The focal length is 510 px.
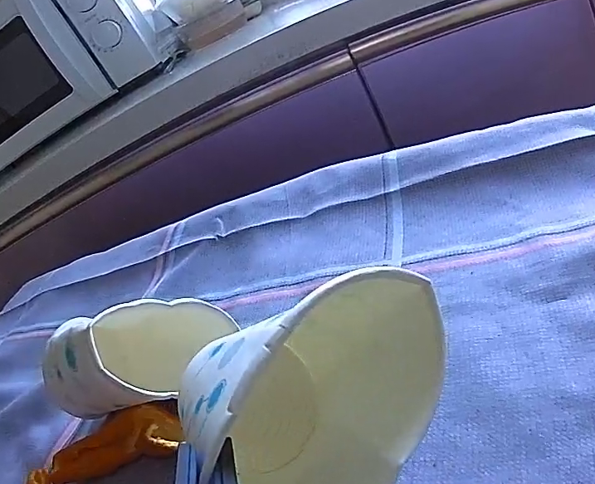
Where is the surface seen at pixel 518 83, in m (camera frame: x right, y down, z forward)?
(0.280, -0.204, 0.578)

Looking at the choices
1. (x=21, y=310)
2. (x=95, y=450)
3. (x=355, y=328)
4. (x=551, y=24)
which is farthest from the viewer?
(x=551, y=24)

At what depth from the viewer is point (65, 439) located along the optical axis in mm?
238

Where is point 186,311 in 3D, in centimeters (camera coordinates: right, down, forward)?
(-4.8, 3.0, 21.8)

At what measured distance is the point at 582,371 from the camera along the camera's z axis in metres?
0.154

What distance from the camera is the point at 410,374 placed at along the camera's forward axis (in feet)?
0.468

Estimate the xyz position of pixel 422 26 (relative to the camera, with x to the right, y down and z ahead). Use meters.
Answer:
(0.153, -0.253, 0.549)

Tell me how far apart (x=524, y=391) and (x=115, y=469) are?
6.99 inches

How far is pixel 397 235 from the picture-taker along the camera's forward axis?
0.885 ft

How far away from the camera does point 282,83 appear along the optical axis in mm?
579

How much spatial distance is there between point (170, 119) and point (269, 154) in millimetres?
125

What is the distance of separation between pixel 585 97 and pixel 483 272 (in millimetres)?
517

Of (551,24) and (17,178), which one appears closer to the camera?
(551,24)

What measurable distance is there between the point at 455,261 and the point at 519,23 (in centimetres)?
46.6

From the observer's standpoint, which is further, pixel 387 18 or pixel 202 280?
pixel 387 18

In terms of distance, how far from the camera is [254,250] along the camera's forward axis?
0.313m

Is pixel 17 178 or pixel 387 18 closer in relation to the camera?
pixel 387 18

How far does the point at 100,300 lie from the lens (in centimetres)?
35.6

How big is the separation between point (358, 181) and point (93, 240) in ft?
1.539

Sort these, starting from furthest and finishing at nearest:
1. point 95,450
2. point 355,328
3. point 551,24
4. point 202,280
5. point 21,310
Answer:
point 551,24, point 21,310, point 202,280, point 95,450, point 355,328

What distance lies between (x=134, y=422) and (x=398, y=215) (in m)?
0.175

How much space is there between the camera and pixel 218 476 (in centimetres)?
9.5

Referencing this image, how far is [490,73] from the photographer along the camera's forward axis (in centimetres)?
57.3
